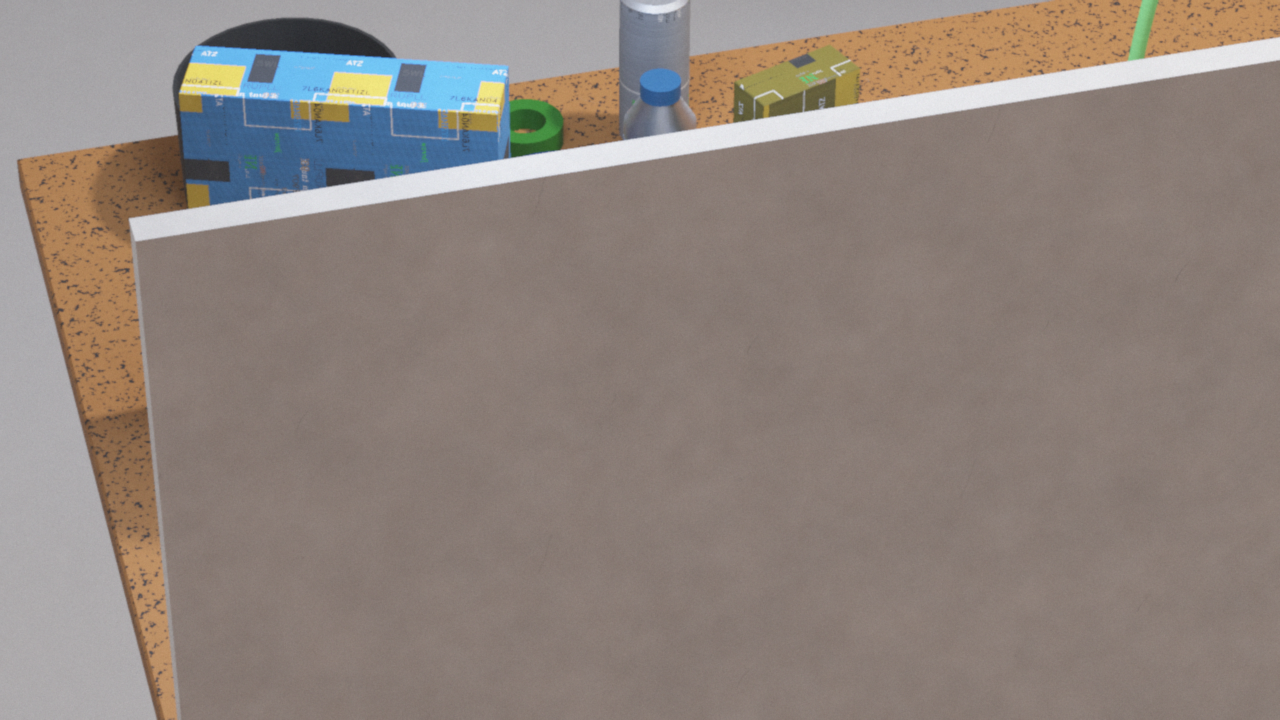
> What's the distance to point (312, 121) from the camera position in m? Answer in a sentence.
It's roughly 2.53m from the lens.
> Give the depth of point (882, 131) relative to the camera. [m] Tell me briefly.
2.11m.
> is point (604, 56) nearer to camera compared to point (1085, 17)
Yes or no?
No
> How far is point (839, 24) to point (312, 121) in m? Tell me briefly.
Roughly 2.18m.
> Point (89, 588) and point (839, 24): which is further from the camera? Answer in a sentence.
Point (839, 24) is deeper.
